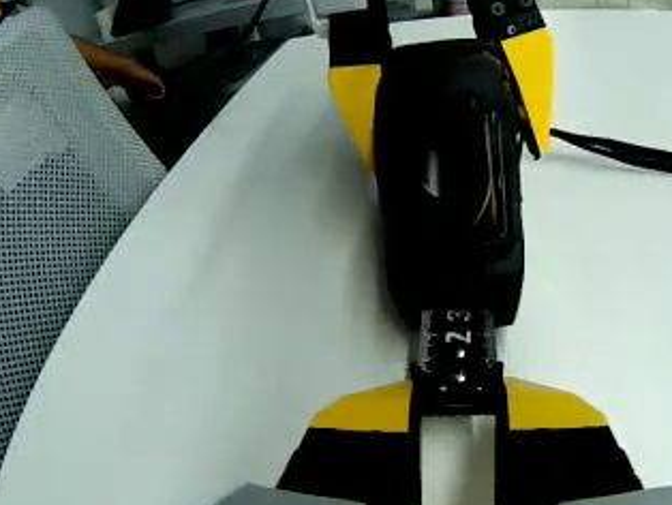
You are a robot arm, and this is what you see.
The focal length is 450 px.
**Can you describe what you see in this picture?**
A glossy black device with white numbers on one end sits between yellow-and-black gripper fingers above a white table, with a grey mesh surface to the left.

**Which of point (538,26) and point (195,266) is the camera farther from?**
point (195,266)

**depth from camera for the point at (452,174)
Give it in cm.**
12.5

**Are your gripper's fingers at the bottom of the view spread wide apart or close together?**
Fairly close together

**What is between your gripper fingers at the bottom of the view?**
The numbered end of a black object

